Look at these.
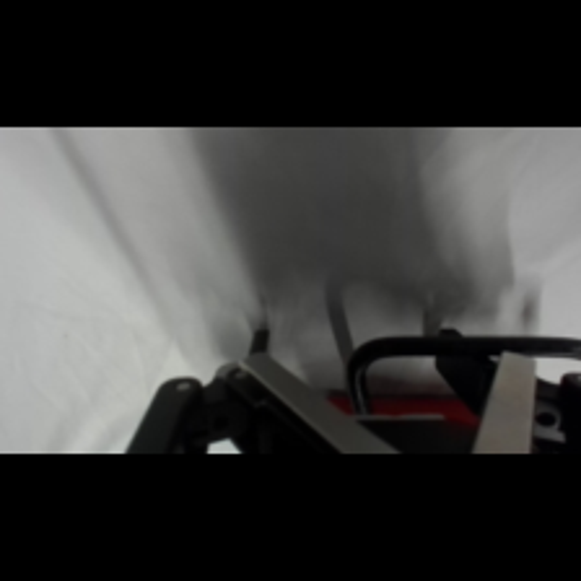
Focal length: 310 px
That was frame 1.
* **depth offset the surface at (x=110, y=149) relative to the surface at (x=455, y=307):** -2.8 cm.
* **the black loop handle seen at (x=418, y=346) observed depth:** 13.2 cm.
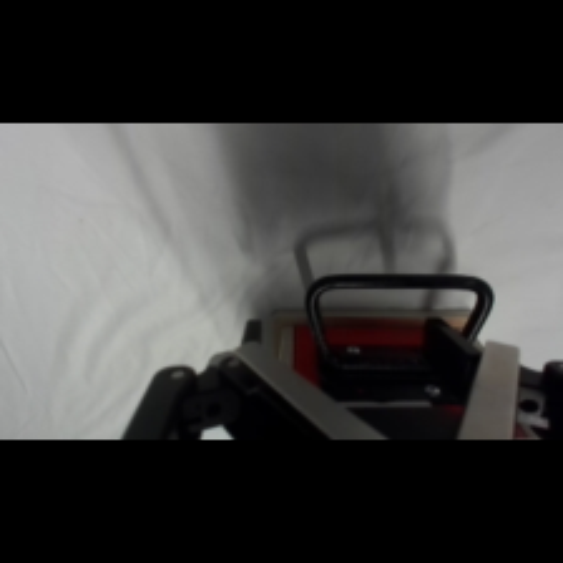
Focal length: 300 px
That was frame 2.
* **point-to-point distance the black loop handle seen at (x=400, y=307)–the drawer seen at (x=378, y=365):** 6.1 cm.
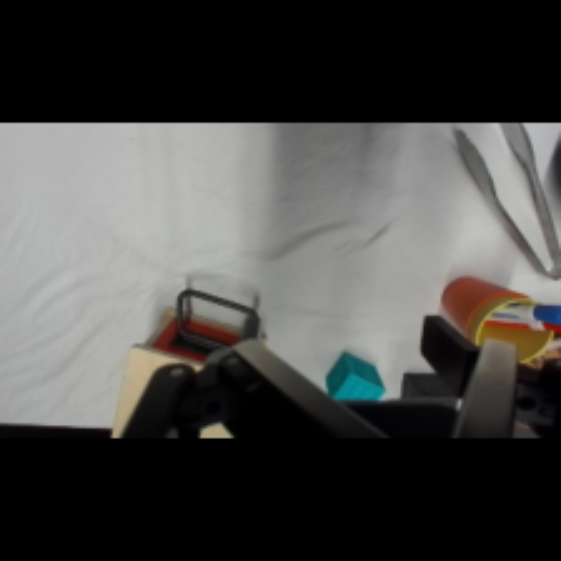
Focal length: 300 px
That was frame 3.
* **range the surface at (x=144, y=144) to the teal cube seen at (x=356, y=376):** 39.9 cm.
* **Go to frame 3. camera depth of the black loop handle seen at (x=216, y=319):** 43.7 cm.
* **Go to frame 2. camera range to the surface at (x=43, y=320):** 24.7 cm.
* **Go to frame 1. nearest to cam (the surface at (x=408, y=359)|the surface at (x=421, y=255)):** The surface at (x=421, y=255).
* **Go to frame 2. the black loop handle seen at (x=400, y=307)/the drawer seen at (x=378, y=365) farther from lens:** The black loop handle.
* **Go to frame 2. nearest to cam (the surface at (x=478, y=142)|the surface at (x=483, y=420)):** The surface at (x=483, y=420).
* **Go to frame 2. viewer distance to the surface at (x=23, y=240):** 20.9 cm.
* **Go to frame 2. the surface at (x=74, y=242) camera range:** 20.9 cm.
